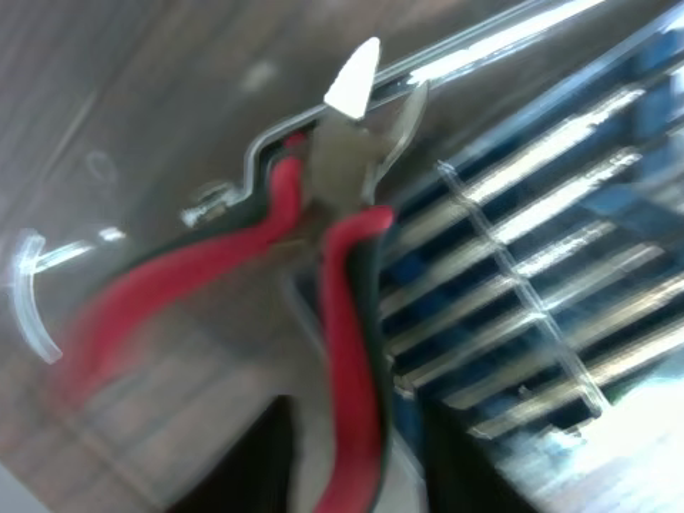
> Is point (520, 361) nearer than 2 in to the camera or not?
no
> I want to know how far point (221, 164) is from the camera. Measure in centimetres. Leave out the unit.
12.0
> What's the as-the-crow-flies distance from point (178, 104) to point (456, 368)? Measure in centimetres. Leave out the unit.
9.6
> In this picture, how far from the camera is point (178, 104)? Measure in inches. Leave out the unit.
4.7
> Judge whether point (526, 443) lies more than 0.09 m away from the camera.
yes
